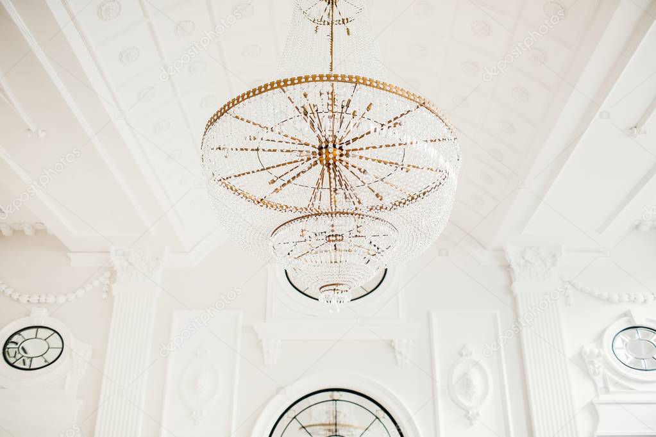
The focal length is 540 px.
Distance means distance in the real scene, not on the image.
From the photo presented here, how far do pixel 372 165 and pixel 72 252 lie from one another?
230 inches

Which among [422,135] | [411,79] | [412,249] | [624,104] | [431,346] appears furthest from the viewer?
[431,346]

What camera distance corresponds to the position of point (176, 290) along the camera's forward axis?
24.2 ft

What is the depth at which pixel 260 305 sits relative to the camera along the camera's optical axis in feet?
23.8

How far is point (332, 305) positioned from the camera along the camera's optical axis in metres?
4.13

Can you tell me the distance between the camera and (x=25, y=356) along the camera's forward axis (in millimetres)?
6938

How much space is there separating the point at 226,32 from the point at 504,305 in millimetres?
4921

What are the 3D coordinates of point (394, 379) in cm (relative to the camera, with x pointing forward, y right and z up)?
(680, 84, -204)

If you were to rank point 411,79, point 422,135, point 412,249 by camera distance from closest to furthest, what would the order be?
point 422,135 < point 412,249 < point 411,79

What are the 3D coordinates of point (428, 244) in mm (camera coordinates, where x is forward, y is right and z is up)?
(3840, 722, -186)

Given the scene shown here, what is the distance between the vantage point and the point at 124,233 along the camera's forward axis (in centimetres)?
701

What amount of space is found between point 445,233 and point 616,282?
231cm

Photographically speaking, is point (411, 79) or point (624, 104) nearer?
point (624, 104)

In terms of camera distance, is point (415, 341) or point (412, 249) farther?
point (415, 341)

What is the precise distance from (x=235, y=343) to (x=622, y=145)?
5049mm

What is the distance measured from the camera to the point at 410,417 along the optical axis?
657 cm

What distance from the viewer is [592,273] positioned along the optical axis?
7.21 m

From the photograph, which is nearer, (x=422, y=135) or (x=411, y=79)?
(x=422, y=135)

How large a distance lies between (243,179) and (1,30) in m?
2.15

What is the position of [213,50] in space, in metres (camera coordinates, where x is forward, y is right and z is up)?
(5.21, -1.11, 1.64)

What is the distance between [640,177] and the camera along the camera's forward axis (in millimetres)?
5789

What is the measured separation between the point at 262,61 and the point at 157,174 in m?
1.69

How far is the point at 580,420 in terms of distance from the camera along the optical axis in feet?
21.1
